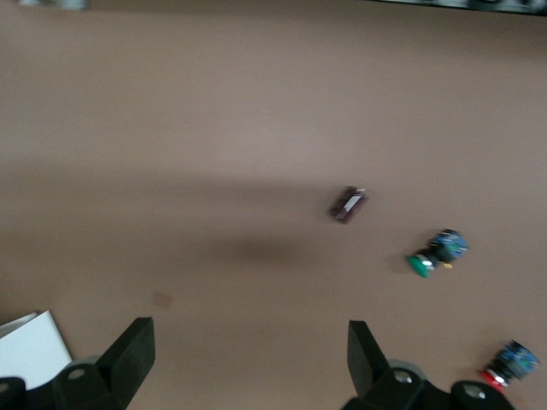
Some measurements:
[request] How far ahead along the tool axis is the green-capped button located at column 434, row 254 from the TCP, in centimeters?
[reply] roughly 30.8 centimeters
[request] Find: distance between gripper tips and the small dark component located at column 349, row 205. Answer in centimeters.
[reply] roughly 32.8 centimeters
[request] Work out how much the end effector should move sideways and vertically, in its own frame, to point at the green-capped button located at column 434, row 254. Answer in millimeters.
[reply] 244 millimeters right and 47 millimeters down
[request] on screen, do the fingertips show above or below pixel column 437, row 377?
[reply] above
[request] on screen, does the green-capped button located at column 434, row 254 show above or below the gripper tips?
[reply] above
